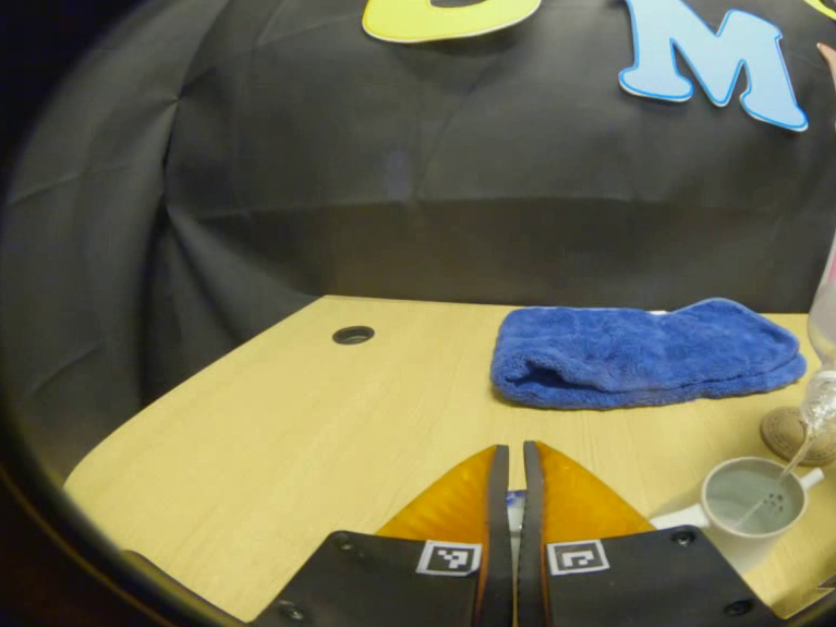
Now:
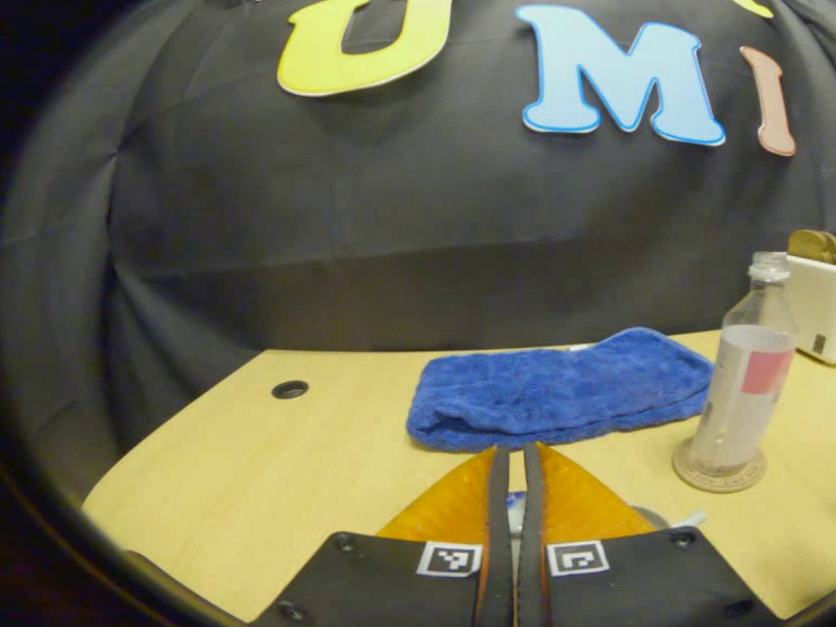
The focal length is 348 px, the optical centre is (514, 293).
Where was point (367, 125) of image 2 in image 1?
[459, 74]
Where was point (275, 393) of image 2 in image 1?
[336, 338]
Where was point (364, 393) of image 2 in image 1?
[438, 341]
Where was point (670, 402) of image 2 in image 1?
[757, 373]
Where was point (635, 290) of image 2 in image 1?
[717, 263]
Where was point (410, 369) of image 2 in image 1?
[489, 319]
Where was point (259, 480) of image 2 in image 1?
[314, 428]
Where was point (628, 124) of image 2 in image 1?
[719, 99]
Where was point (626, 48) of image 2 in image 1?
[714, 29]
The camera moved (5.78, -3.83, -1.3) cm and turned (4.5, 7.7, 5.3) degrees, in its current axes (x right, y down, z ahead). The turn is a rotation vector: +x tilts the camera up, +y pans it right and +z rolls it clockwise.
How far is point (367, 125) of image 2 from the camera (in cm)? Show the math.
In image 1: (459, 74)
Lens distortion: too large to triangulate
Estimated depth ≈ 48.5 cm
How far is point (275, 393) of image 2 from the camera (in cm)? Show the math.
In image 1: (336, 338)
Lens distortion: too large to triangulate
Estimated depth ≈ 40.2 cm
